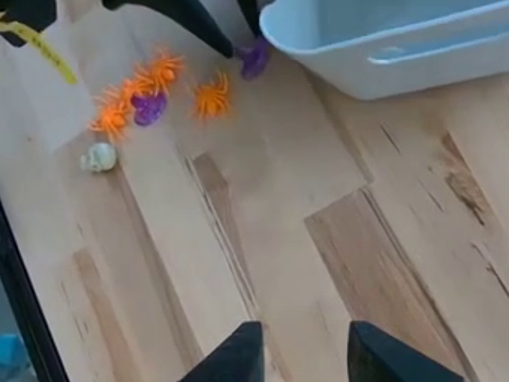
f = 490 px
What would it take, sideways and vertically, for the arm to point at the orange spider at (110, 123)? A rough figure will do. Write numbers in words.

eleven centimetres left and three centimetres up

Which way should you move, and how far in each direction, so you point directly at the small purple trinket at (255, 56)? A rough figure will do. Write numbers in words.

two centimetres left and seven centimetres up

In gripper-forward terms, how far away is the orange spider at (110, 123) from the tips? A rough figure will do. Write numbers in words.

twenty-two centimetres

